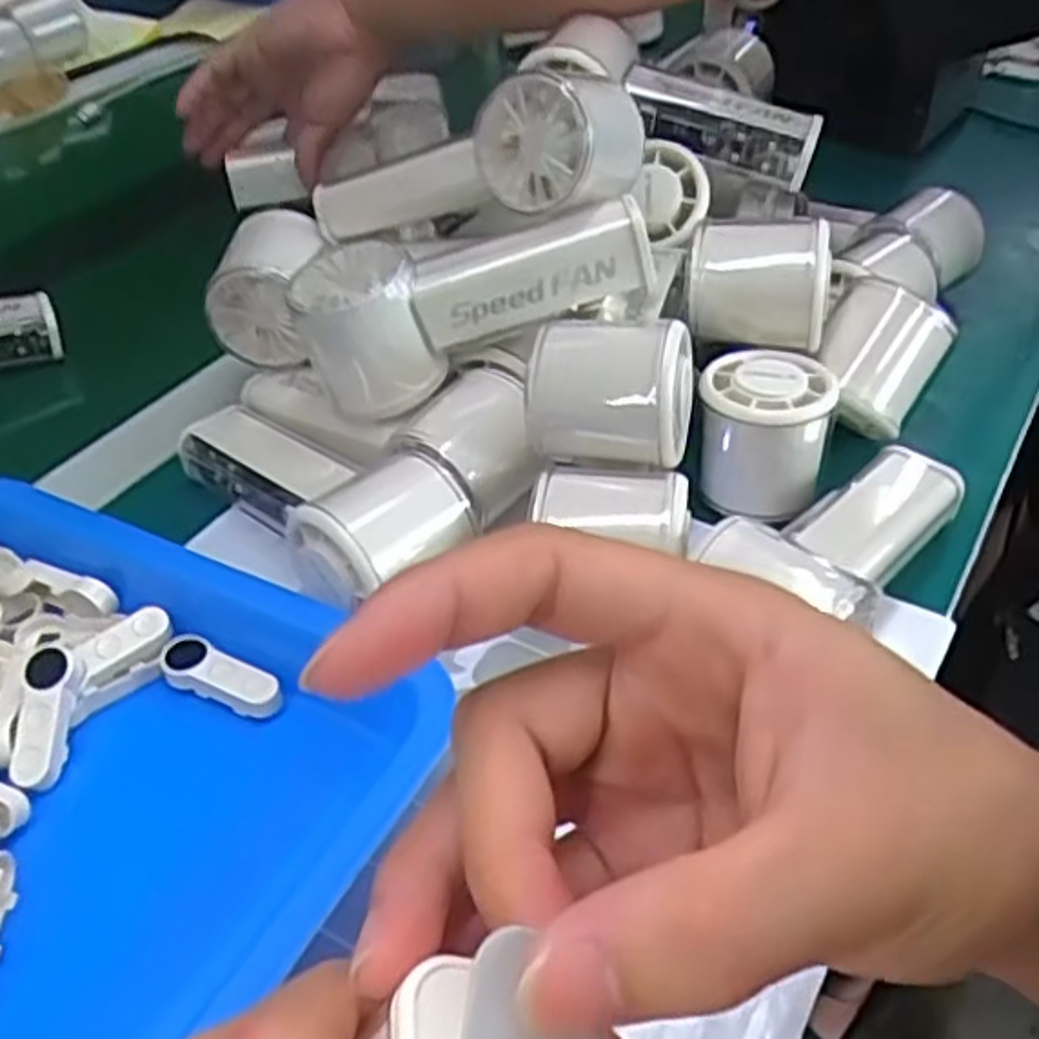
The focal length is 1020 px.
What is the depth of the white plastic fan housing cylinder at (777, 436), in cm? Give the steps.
Endpoints: (768, 349), (768, 521)
Real span ≈ 7.5 cm
Apparent span = 521 - 349 = 172 px
Distance = focal length × real span / apparent span = 1020 × 7.5 / 172 = 44.5 cm
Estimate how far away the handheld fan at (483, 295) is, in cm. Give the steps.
Endpoints: (305, 348), (652, 262)
Real span ≈ 15.2 cm
Apparent span = √((652 - 305)² + (348 - 262)²) = 357 px
Distance = focal length × real span / apparent span = 1020 × 15.2 / 357 = 43.4 cm
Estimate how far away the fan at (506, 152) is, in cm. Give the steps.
Endpoints: (313, 191), (644, 147)
Real span ≈ 14.9 cm
Apparent span = √((644 - 313)² + (191 - 147)²) = 334 px
Distance = focal length × real span / apparent span = 1020 × 14.9 / 334 = 45.5 cm
